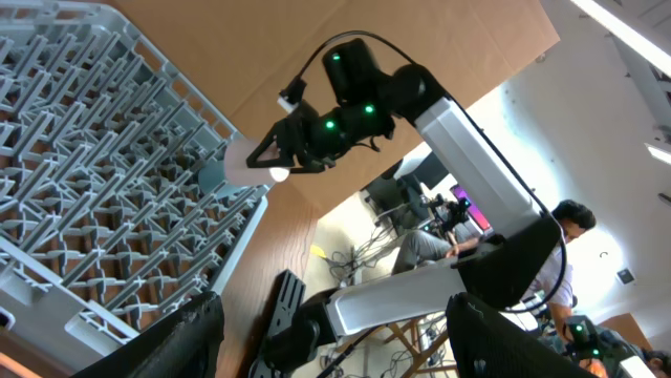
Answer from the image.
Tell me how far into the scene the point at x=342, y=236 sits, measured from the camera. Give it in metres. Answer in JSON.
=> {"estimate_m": 3.048}
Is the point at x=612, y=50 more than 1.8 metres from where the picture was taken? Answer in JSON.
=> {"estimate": true}
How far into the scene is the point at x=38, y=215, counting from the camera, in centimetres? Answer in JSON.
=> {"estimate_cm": 40.2}
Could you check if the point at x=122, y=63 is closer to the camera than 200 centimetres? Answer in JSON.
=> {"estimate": true}
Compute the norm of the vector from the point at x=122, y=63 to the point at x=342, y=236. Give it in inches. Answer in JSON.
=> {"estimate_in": 99.9}
